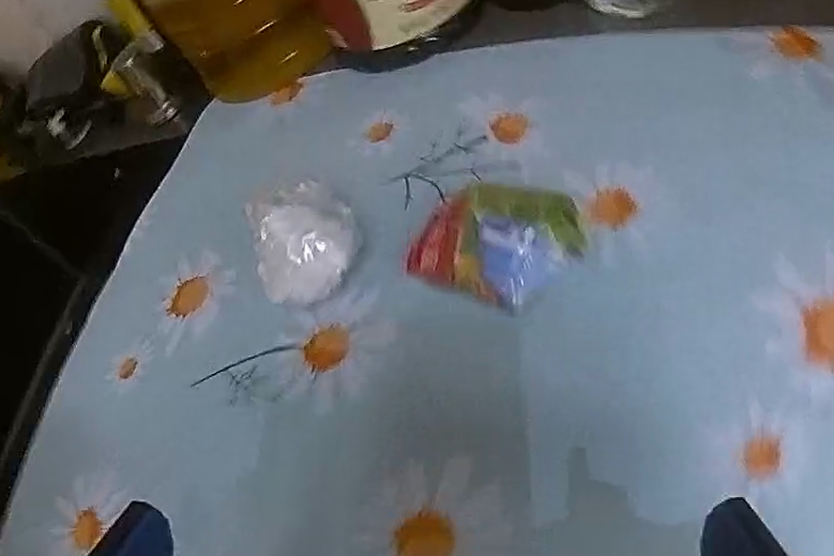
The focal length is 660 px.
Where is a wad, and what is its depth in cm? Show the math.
Pixel: (305, 249)
Edge pixels: (286, 190), (327, 299)
Size in pixels = √((327 - 286)² + (299 - 190)²) = 116 px
Actual size ≈ 5.0 cm
Distance from the camera = focal length · actual size / size in pixels = 660 · 5.0 / 116 = 28.4 cm
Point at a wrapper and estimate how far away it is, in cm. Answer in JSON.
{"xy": [500, 245], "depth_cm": 24.2}
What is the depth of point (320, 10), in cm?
34.3
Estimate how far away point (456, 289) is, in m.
0.27
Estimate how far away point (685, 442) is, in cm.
20.0
